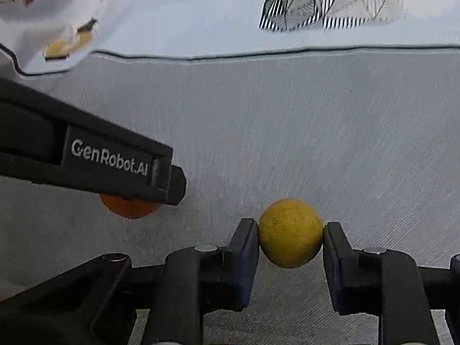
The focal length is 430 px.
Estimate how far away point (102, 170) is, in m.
0.10
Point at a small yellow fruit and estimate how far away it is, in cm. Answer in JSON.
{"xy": [290, 228], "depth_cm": 13.4}
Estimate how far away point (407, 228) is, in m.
0.22
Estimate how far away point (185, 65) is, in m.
0.33
